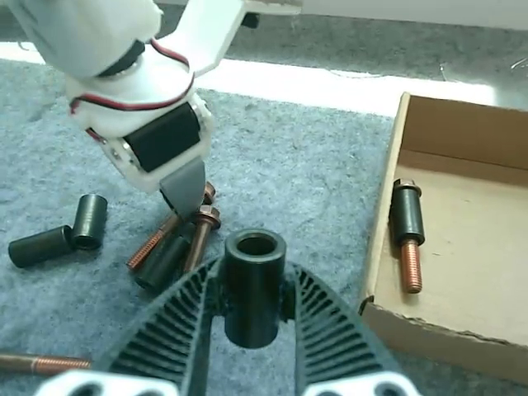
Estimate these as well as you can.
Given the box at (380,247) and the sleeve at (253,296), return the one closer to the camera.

the sleeve

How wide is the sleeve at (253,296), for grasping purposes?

18 mm

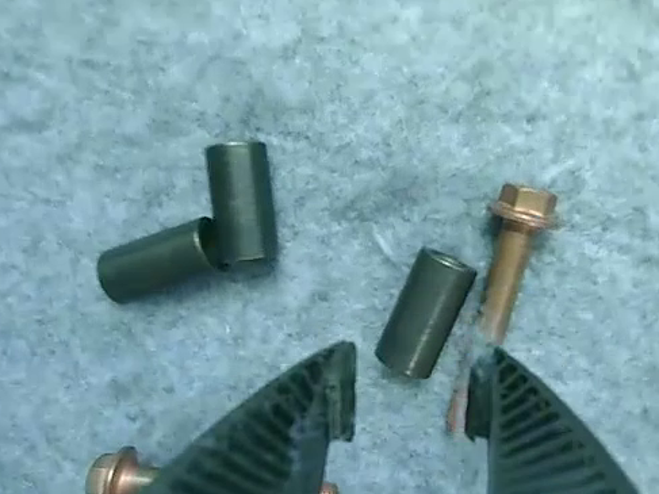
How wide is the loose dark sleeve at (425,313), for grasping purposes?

17 mm

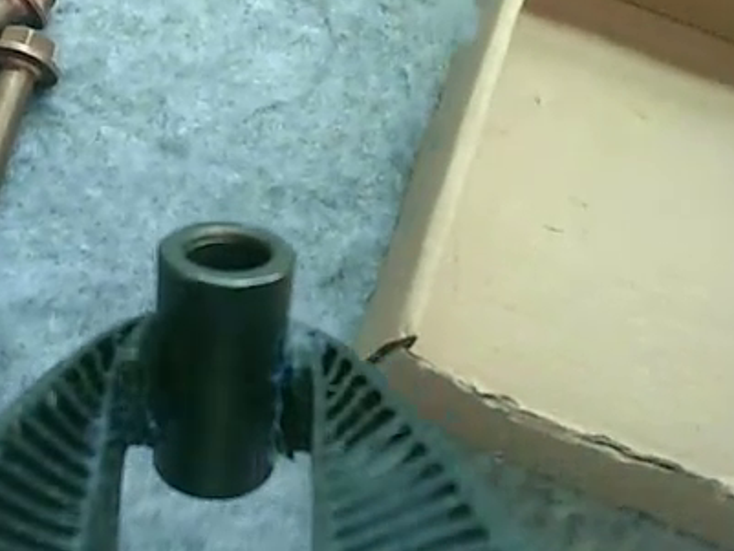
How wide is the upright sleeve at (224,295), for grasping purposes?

19 mm

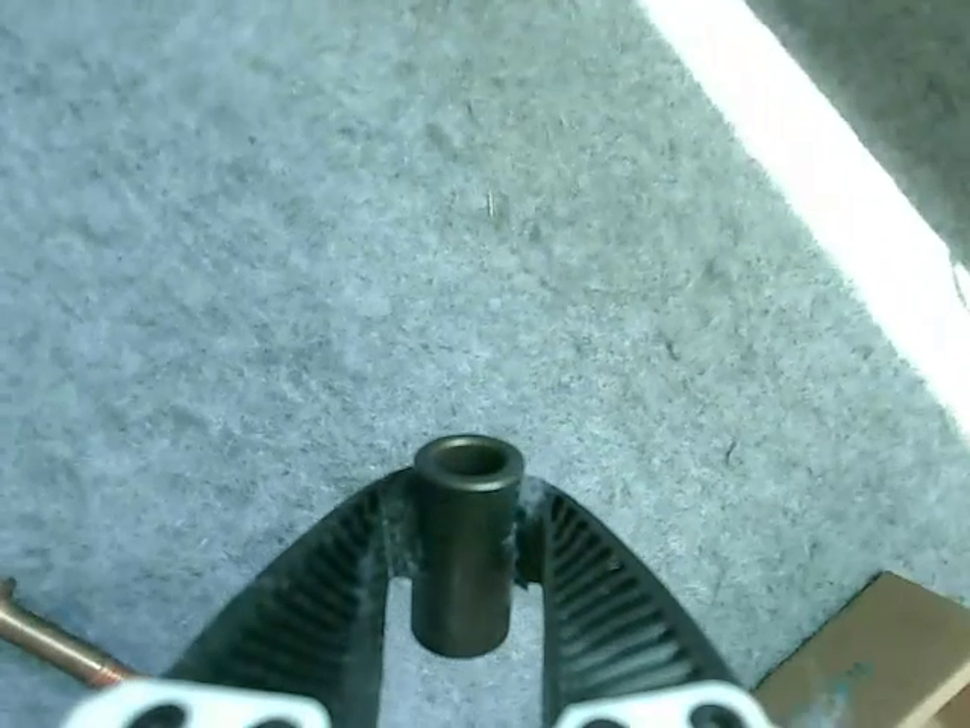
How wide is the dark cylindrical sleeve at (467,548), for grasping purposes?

18 mm

